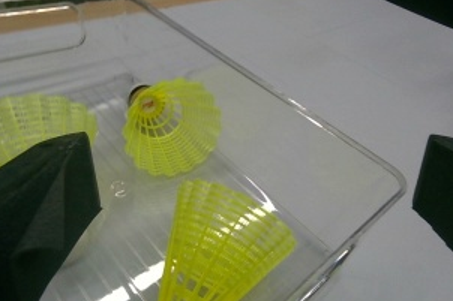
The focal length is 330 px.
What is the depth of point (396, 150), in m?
0.285
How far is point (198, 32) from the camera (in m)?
0.395
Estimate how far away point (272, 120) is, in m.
0.192
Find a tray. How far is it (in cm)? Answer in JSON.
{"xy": [75, 42], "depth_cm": 28.8}
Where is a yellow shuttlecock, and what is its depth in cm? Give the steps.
Pixel: (173, 126)
Opposite edges: (171, 81), (171, 174)
Size in the image = 174 − 81 = 93 px
Real size ≈ 6.3 cm
Distance from the camera = focal length × real size / size in the image = 330 × 6.3 / 93 = 22.4 cm
